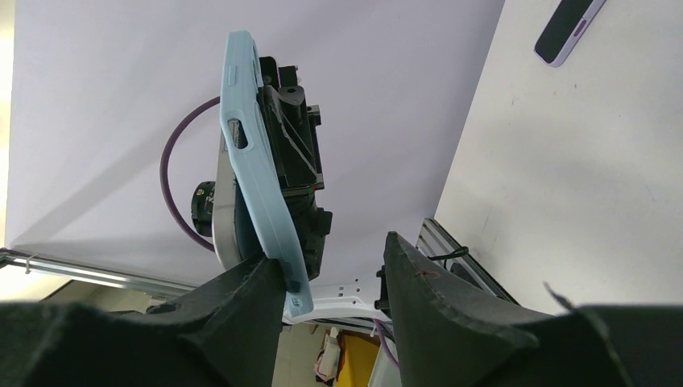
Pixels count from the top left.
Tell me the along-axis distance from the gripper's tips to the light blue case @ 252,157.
~0.9 centimetres

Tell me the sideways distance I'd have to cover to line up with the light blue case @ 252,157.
left 3.1 centimetres

